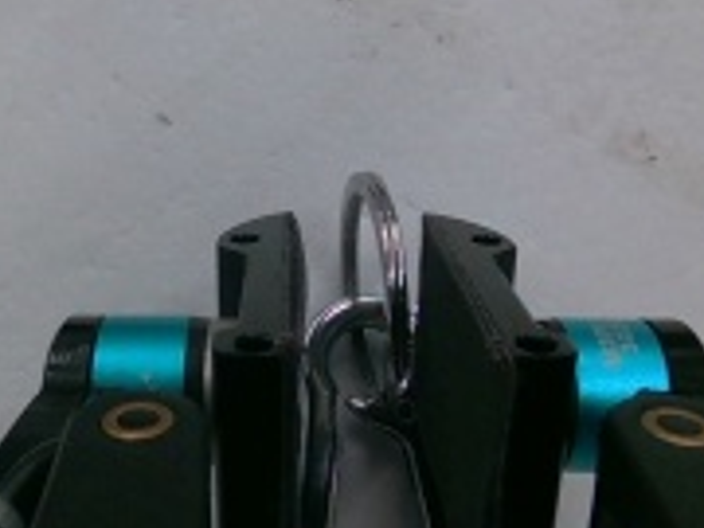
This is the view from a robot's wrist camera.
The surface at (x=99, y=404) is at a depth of 7 centimeters.
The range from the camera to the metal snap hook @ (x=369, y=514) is 11 centimeters.
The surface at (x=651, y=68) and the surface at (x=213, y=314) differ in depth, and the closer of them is the surface at (x=213, y=314).
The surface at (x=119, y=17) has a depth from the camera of 14 centimeters.
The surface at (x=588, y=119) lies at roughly 14 centimeters from the camera.
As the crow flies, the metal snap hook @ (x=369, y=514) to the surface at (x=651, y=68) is 9 centimeters.
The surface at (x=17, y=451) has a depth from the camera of 7 centimeters.
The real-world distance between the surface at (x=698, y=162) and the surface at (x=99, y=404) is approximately 11 centimeters.
